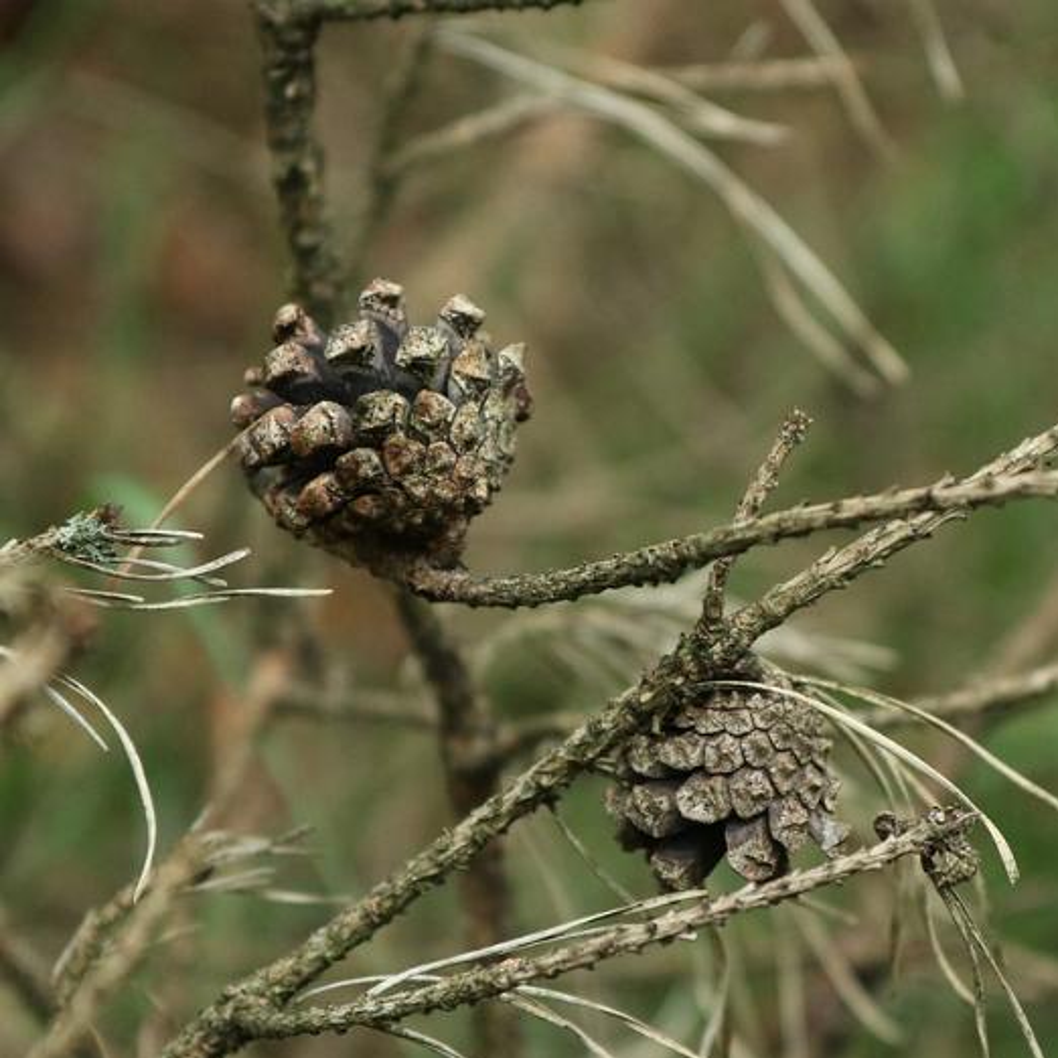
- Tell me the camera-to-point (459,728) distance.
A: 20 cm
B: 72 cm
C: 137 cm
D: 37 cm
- D: 37 cm
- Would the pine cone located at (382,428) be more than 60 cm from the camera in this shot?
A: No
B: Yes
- A: No
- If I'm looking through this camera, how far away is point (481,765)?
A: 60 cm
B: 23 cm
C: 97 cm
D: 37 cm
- D: 37 cm
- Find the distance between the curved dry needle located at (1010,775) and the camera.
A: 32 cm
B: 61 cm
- A: 32 cm
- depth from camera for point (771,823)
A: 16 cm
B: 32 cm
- B: 32 cm
